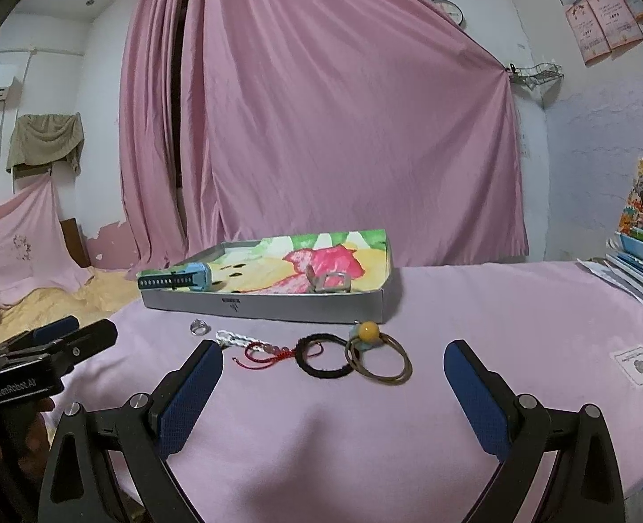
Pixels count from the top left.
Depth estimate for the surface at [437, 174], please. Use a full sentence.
The distance from the camera to the surface at [437, 174] is 99.1 centimetres.
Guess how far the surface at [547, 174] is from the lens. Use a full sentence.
The range from the camera to the surface at [547, 174] is 93.6 centimetres.
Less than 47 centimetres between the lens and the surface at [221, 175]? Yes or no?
no
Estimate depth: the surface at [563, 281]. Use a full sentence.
The surface at [563, 281] appears at a camera distance of 27.1 centimetres.
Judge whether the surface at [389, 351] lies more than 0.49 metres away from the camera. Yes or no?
no
